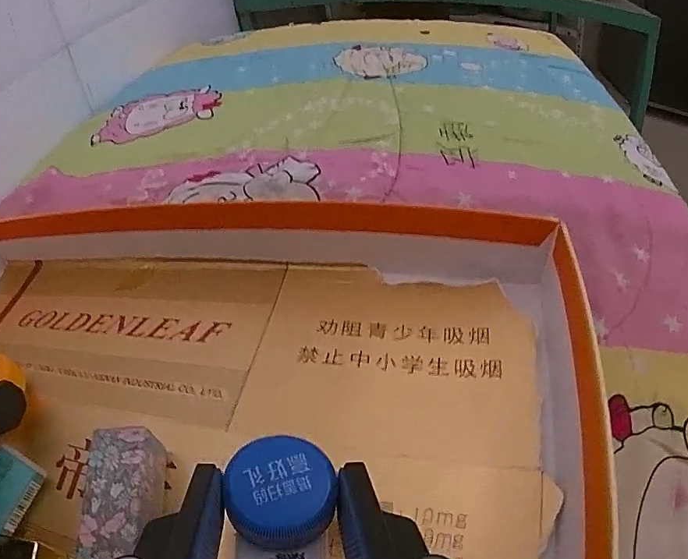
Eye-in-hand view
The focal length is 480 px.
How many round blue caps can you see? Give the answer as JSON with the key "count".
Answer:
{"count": 1}
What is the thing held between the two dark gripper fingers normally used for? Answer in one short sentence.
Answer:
It is used to close the top of a bottle or container.
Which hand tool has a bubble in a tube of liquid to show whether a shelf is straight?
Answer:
A spirit level
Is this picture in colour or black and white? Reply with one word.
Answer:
Colour
How far from the camera would you say point column 634, row 265 is? A rough figure will do.
Answer:
203 mm
